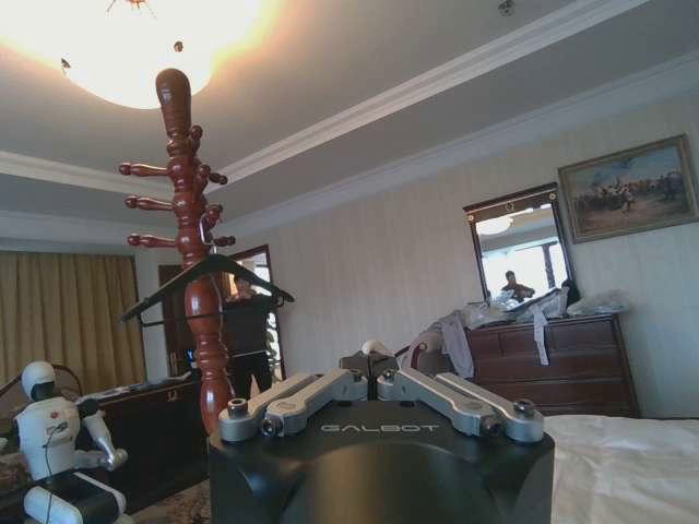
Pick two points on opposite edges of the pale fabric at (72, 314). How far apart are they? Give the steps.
True span: about 129.0 cm
Edges: (72, 254), (72, 369)
Span in pixels = 369 - 254 = 115 px
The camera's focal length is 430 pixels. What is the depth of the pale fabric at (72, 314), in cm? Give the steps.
Distance from the camera = focal length * true span / span in pixels = 430 * 129.0 / 115 = 482.3 cm
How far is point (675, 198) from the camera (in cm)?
291.7
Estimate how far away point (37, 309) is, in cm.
444.4
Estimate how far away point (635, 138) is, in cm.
305.0
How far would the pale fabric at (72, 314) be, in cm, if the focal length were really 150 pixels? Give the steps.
Distance from the camera = focal length * true span / span in pixels = 150 * 129.0 / 115 = 168.3 cm
